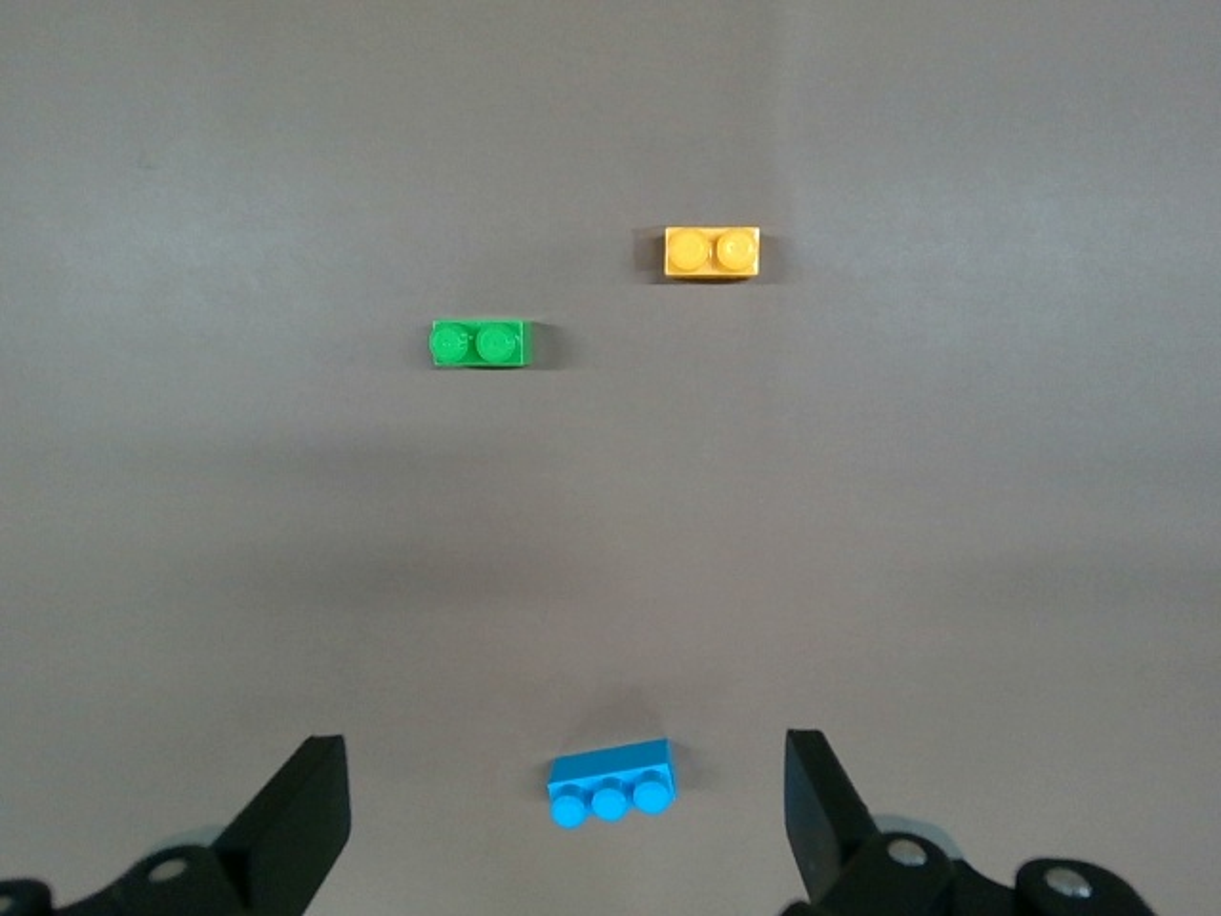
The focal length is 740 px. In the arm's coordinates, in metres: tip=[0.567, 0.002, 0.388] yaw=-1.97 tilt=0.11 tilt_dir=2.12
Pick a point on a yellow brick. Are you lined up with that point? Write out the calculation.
Yellow brick: at (710, 254)
Going straight down, the gripper lands at: (638, 454)
Offset right in the image ≈ 0.051 m
Offset up in the image ≈ 0.141 m
Image right, in the arm's axes = (cos(yaw), sin(yaw)) = (cos(-1.97), sin(-1.97)) = (-0.389, -0.921)
Image up, in the arm's axes = (-sin(yaw), cos(yaw)) = (0.921, -0.389)
Move = offset right * image right + offset up * image up = 0.051 * (-0.389, -0.921) + 0.141 * (0.921, -0.389) = (0.110, -0.102) m
Goal = tip + move = (0.567, 0.002) + (0.110, -0.102) = (0.677, -0.100) m
Length of the move = sqrt(0.110^2 + (-0.102)^2) = 0.150 m
Lined up (within 0.02 m)? 0.150 >= 0.02, so no
